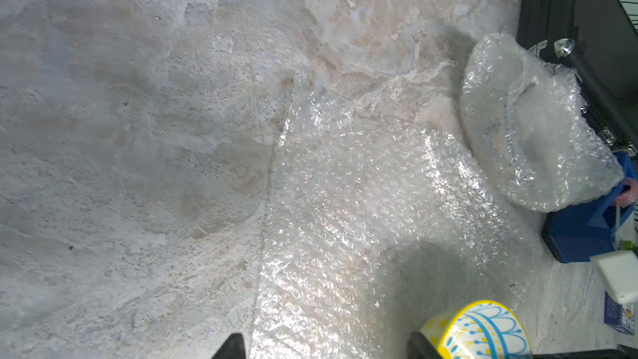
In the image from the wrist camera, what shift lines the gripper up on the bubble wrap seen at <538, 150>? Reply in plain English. In its own frame, the gripper should go toward the bubble wrap seen at <538, 150> by 19.4 cm right and 1.0 cm up.
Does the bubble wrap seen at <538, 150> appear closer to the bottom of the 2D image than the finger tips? No.
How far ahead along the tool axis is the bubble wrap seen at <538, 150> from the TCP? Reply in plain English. Projected onto the approach axis, the distance from the fingertips to the bubble wrap seen at <538, 150> comes to 16.7 cm.
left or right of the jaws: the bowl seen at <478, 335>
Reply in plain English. The lateral correction needed for the bowl is to the right.
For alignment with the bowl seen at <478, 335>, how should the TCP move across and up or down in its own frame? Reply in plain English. The sideways and vertical offset from the gripper's axis to the bowl seen at <478, 335> is 13.8 cm right and 13.1 cm down.
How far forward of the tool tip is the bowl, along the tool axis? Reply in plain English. Along where the gripper points, the separation between its tips and the bowl is 9.5 cm.
